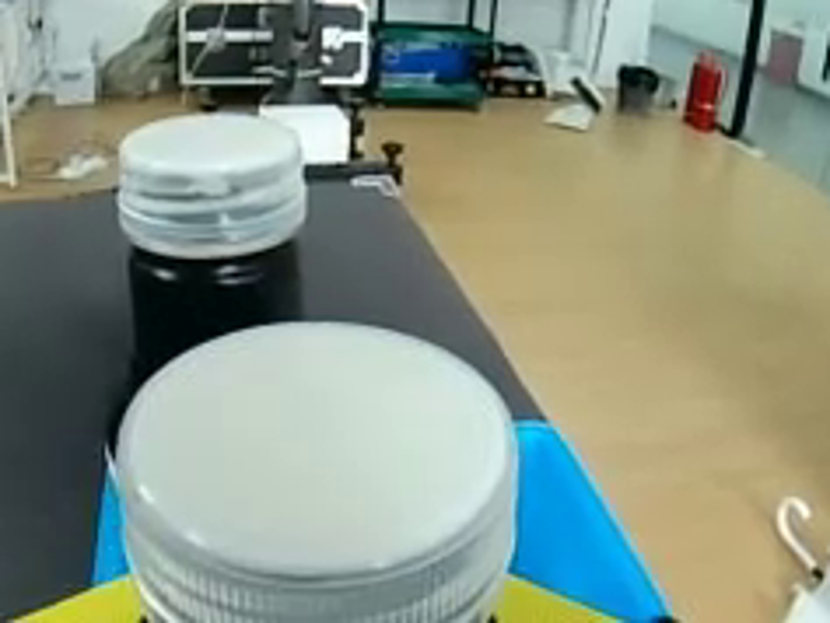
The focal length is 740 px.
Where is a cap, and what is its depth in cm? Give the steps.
Position in the image: (316, 470)
Opposite edges: (124, 514), (513, 514)
Size in pixels = 513 - 124 = 389 px
Real size: about 4.1 cm
Depth = focal length * real size / size in pixels = 740 * 4.1 / 389 = 7.8 cm
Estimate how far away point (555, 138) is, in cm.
349.5
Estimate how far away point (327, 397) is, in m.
0.08
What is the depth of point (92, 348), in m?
0.44
